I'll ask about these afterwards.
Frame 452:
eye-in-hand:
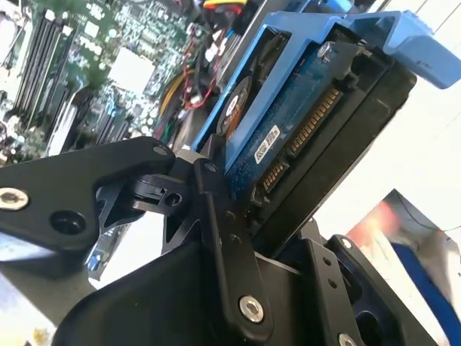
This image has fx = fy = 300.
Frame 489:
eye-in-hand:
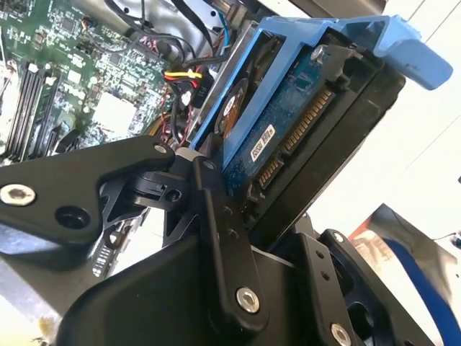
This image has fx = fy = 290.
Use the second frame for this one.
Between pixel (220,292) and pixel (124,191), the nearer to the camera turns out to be pixel (220,292).
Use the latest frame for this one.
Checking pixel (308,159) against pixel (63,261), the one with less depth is pixel (63,261).
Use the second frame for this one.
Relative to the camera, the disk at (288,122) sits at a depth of 10.1 centimetres.
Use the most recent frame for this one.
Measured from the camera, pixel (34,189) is 6.6 centimetres away.
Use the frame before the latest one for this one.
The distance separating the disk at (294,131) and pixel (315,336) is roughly 6.0 centimetres.
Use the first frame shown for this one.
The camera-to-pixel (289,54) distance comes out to 11.7 centimetres.
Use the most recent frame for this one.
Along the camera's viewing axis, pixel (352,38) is 9.5 centimetres out.
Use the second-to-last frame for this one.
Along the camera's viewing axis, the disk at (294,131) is 9.8 centimetres out.
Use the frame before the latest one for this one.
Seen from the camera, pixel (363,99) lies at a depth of 8.6 centimetres.
